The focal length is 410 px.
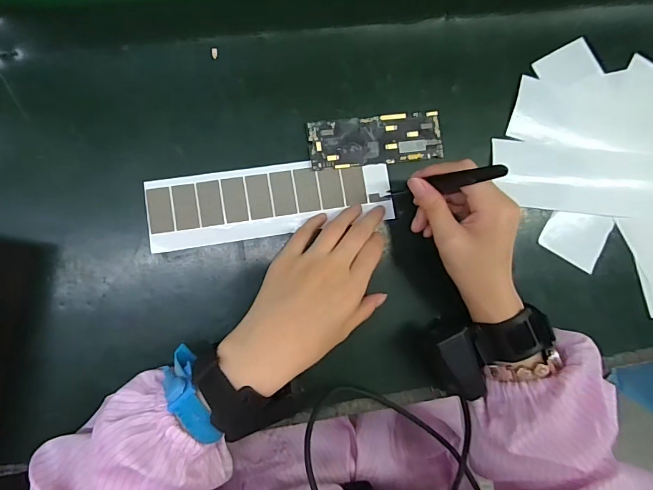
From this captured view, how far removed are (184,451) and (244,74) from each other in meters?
0.312

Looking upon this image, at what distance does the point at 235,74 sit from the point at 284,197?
0.122 meters

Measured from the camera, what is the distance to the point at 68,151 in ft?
1.094

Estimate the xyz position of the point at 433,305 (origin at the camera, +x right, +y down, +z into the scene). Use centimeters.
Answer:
(9.4, 5.3, 37.9)

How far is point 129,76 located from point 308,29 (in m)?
0.170

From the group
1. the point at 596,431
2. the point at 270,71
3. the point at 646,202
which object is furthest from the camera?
the point at 646,202

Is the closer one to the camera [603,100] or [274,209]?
[274,209]

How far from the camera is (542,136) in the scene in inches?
16.19

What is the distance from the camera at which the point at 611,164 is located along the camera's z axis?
413mm

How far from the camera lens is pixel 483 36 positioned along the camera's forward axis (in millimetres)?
403

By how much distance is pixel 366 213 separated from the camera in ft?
1.207

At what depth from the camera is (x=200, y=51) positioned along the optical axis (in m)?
0.359

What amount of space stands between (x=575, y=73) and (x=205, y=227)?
1.270 ft

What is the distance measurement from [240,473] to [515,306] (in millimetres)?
294

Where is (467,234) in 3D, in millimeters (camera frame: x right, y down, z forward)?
(105, -8, 321)

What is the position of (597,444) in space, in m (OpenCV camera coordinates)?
(0.199, 0.148, 0.325)

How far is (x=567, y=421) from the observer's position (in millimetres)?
336

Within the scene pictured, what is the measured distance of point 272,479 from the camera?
392 mm

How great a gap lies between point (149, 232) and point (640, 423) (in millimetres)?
1285

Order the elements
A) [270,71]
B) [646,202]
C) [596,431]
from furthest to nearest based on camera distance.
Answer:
[646,202] > [270,71] > [596,431]

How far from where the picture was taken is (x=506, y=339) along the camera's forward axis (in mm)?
340

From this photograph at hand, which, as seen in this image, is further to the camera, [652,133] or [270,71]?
[652,133]

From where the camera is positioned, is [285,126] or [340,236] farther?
[285,126]
